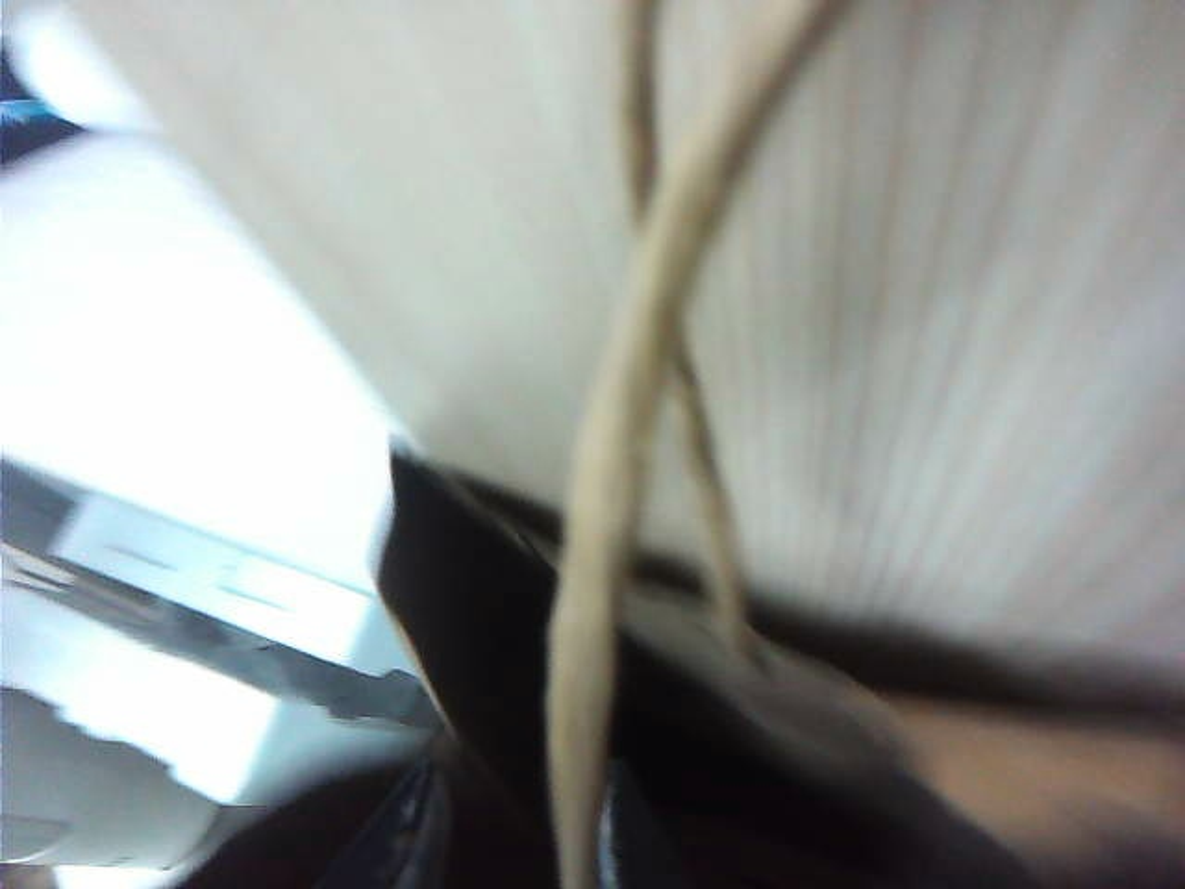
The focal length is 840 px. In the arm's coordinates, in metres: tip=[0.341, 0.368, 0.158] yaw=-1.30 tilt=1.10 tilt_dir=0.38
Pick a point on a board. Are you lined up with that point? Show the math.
Board: at (926, 276)
Spot straight below the gripper: (688, 875)
Error right in the image ≈ 0.044 m
Error up in the image ≈ 0.029 m
Image right, in the arm's axes = (cos(yaw), sin(yaw)) = (cos(-1.30), sin(-1.30)) = (0.267, -0.964)
Image up, in the arm's axes = (-sin(yaw), cos(yaw)) = (0.964, 0.267)
Move = error right × image right + error up × image up = 0.044 × (0.267, -0.964) + 0.029 × (0.964, 0.267) = (0.040, -0.035) m
New position = tip + move = (0.341, 0.368) + (0.040, -0.035) = (0.381, 0.333) m
Distance to move = √(0.040² + (-0.035)²) = 0.053 m
Lined up (within 0.02 m)? 0.053 ≥ 0.02, so no
